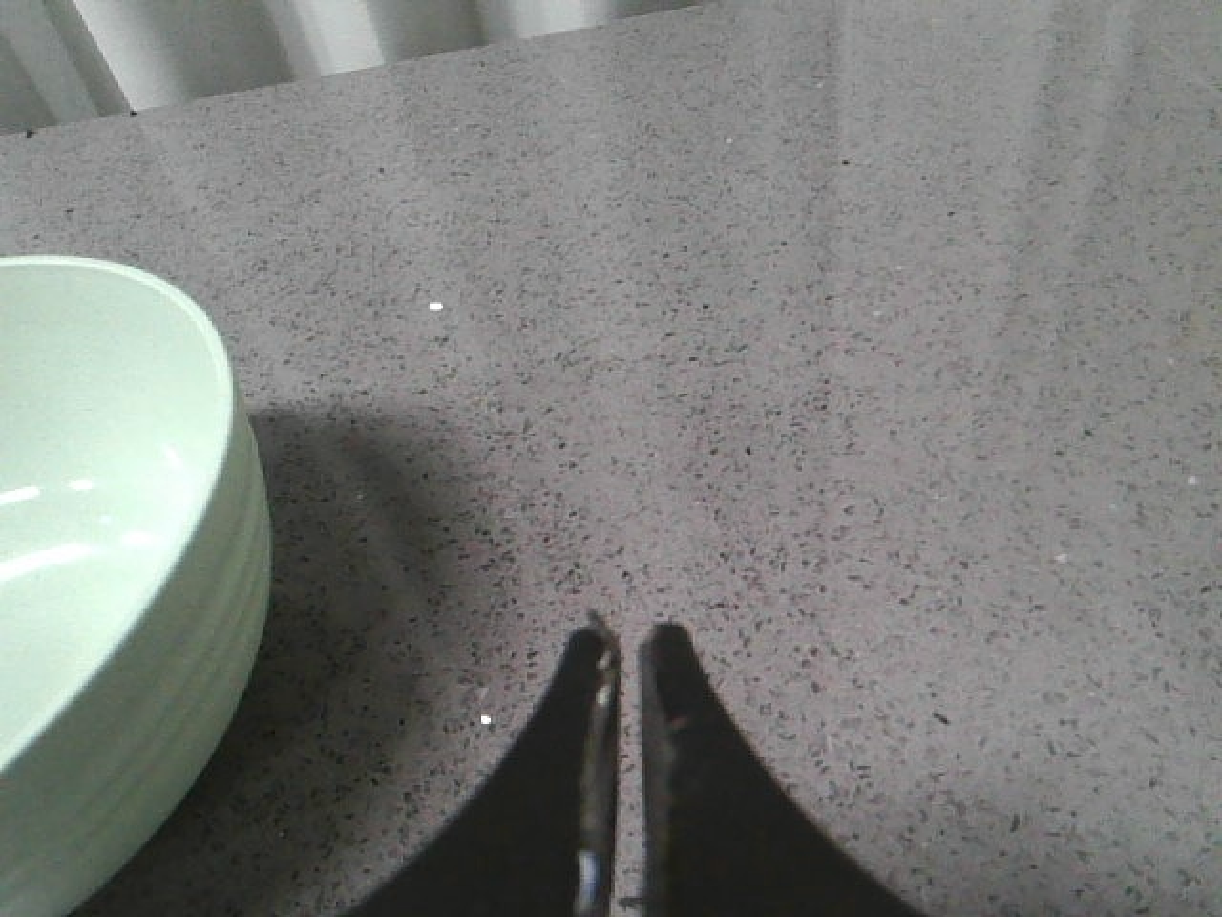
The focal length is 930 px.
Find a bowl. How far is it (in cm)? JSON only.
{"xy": [134, 501], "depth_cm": 29.1}
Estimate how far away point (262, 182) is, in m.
0.477
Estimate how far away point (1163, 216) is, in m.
0.352
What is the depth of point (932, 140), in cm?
41.3
